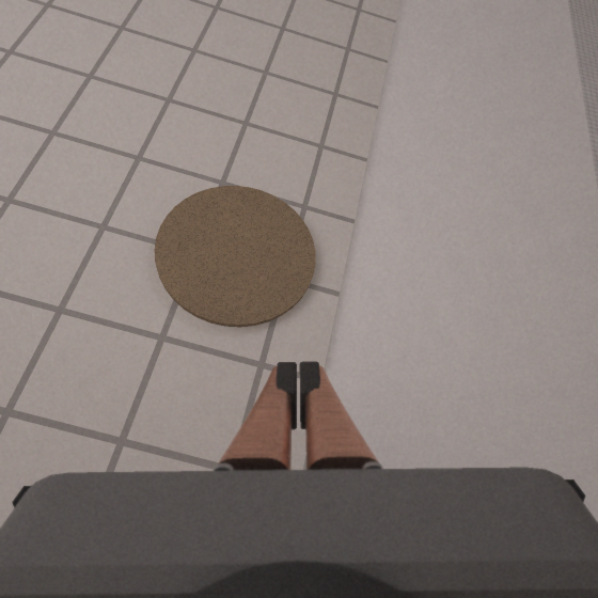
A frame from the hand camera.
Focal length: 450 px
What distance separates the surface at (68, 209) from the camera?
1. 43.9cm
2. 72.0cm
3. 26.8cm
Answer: 3
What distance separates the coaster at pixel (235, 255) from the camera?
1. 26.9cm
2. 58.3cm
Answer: 1
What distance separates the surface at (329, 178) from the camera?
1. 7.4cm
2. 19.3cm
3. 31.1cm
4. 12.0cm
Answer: 3
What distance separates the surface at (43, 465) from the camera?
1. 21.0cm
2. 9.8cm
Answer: 1
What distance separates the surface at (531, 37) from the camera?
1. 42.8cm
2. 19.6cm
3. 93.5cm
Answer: 1
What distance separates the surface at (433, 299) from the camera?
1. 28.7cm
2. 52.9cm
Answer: 1
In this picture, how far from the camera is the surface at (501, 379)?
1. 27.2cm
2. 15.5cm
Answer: 1
